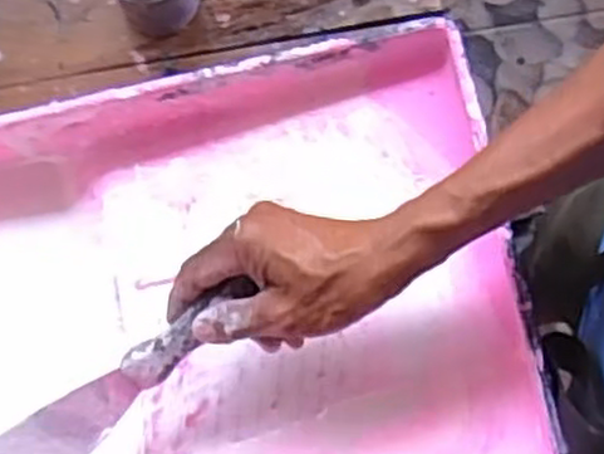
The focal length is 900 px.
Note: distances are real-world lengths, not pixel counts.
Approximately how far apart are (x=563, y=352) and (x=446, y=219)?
0.140 m

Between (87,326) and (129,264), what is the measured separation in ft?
0.151

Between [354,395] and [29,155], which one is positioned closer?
[354,395]

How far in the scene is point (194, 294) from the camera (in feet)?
1.566

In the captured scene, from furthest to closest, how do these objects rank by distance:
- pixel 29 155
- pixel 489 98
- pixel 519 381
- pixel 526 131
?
1. pixel 489 98
2. pixel 29 155
3. pixel 519 381
4. pixel 526 131

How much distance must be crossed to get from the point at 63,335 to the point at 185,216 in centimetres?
10.5

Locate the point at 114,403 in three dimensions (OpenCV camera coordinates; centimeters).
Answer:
(-10.4, 9.8, 51.4)

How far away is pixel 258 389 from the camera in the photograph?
1.785 ft

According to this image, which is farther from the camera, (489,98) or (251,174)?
(489,98)

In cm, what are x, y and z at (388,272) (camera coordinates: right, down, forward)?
(4.2, 2.2, 43.6)

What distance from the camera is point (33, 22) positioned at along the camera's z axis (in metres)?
0.649

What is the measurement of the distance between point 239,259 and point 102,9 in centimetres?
28.7

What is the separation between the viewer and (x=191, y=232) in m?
0.566

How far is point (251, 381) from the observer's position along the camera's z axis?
0.545m

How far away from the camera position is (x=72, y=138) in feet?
1.910

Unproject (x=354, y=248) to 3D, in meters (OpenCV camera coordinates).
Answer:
(0.026, 0.010, 0.438)

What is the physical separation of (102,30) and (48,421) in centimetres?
28.1

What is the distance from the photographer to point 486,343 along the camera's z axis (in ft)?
1.728

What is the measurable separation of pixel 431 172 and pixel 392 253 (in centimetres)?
12.4

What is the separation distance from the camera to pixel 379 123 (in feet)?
1.819

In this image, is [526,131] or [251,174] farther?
[251,174]

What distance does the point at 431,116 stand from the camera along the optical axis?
550 mm

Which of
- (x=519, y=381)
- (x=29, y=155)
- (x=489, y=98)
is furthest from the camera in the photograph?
(x=489, y=98)
